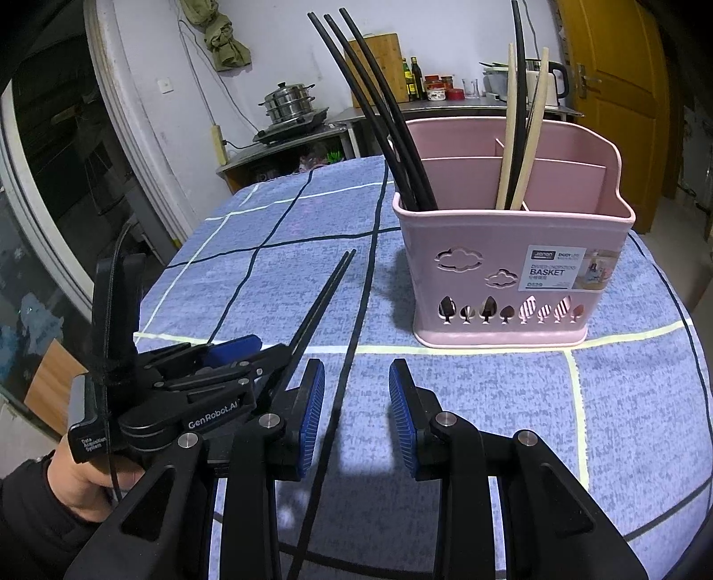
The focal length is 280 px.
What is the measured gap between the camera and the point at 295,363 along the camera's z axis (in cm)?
21.7

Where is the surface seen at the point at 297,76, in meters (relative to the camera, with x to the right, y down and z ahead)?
(-0.335, -1.325, 1.199)

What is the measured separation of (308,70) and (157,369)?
5.656 ft

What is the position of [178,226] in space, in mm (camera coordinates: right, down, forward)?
(-903, -376, 1159)

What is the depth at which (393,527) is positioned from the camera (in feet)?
0.379

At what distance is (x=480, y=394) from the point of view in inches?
6.27

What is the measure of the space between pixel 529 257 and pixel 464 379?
0.091m

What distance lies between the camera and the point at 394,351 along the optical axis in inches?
7.93

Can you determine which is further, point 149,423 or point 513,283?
point 513,283

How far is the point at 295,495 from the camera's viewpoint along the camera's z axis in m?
0.141

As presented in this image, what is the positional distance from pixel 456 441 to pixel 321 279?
234 millimetres

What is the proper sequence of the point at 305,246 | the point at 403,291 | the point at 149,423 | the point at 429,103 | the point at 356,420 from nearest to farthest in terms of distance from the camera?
1. the point at 149,423
2. the point at 356,420
3. the point at 403,291
4. the point at 305,246
5. the point at 429,103

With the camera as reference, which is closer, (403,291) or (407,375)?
(407,375)

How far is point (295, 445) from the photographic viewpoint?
0.219 feet

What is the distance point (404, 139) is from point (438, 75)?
1.512 m

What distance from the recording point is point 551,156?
0.146m

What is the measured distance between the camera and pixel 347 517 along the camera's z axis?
126mm

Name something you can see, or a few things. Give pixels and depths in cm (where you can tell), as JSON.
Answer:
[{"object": "yellow door", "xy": [620, 67]}, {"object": "pink utensil basket", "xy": [513, 250], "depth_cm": 12.4}]
